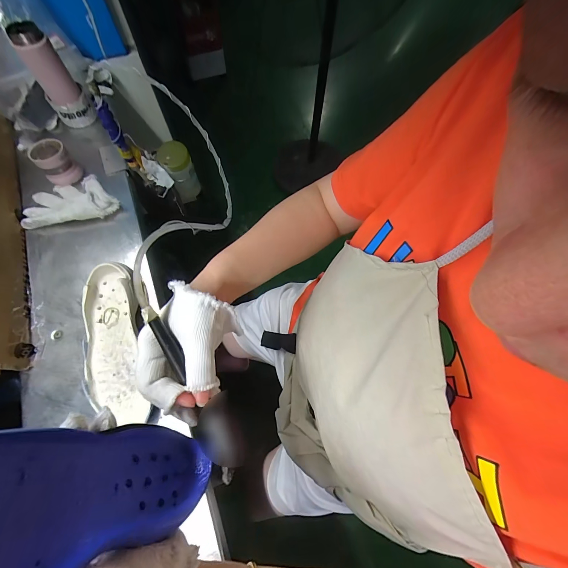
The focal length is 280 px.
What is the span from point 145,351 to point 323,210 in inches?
9.81

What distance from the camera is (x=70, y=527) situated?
161 millimetres

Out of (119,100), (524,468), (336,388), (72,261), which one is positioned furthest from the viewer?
(119,100)

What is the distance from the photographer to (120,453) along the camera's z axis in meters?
0.217

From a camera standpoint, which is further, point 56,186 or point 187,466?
point 56,186

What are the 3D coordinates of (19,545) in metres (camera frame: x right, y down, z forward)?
(-0.135, 0.134, 0.142)

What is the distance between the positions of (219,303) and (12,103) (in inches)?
33.46

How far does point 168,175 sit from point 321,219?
53.9 cm

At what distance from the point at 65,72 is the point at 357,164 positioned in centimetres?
72.7

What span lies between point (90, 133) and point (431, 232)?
855mm

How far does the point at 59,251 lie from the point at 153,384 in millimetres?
489

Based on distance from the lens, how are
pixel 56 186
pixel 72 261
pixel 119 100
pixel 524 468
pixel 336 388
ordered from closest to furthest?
pixel 524 468, pixel 336 388, pixel 72 261, pixel 56 186, pixel 119 100

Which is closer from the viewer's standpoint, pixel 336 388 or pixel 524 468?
pixel 524 468

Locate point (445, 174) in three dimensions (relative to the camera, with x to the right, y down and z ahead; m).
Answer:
(0.109, -0.074, 0.187)

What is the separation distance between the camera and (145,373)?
0.236 m

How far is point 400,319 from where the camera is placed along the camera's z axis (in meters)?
0.200

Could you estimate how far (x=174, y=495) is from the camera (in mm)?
233

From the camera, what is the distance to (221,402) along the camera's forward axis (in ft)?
2.791

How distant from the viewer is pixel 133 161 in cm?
62.9

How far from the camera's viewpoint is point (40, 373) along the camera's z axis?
466 mm

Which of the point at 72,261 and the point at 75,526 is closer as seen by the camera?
the point at 75,526

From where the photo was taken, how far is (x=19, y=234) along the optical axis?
1.812ft

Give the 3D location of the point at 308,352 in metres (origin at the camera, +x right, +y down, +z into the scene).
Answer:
(0.026, 0.073, 0.297)
